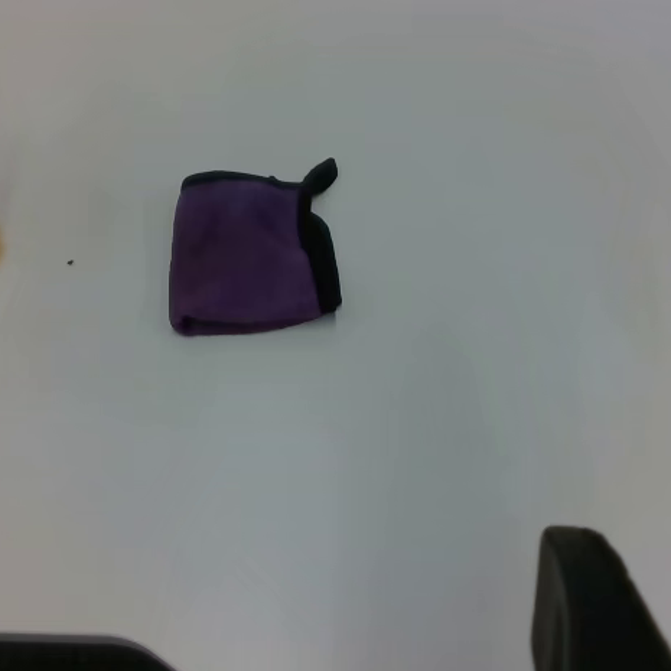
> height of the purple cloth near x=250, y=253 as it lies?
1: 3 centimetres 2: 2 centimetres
2
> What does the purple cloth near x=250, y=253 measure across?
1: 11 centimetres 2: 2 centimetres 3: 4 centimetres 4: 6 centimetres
1
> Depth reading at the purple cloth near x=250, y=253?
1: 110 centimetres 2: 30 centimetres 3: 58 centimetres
3
